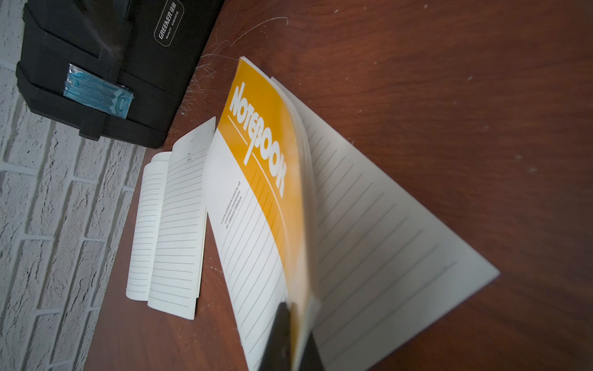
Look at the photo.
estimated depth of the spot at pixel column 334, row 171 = 131 mm
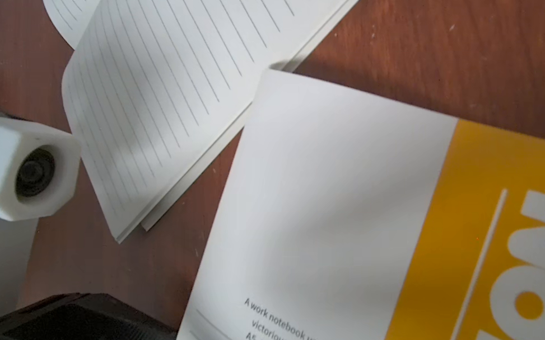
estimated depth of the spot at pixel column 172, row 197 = 194 mm
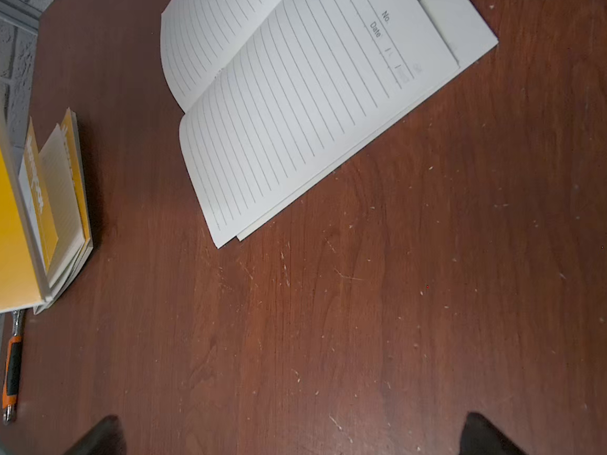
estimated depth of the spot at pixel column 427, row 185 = 192 mm
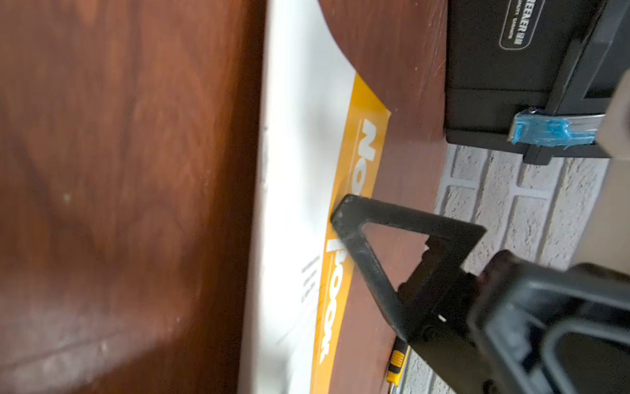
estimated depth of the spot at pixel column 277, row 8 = 85 mm
